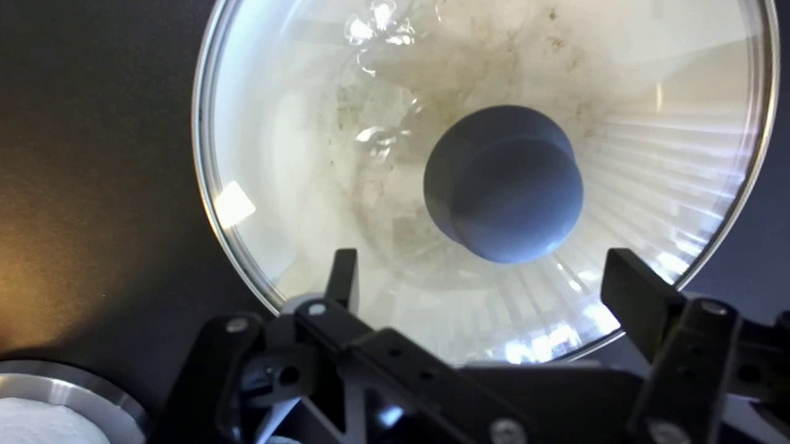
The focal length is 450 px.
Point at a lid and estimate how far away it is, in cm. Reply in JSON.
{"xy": [478, 139], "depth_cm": 17.5}
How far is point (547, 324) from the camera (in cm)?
30.9
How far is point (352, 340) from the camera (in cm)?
9.8
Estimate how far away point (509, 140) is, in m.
0.17
